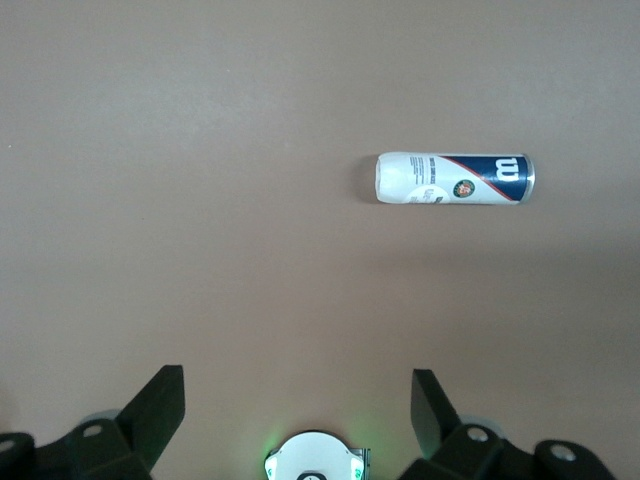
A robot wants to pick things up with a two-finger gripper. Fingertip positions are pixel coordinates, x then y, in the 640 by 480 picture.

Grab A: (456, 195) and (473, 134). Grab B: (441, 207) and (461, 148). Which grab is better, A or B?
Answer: B

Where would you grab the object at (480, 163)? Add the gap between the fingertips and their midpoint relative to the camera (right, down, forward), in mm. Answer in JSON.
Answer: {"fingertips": [[448, 208], [453, 146]], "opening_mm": 90, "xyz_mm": [188, -97, 568]}

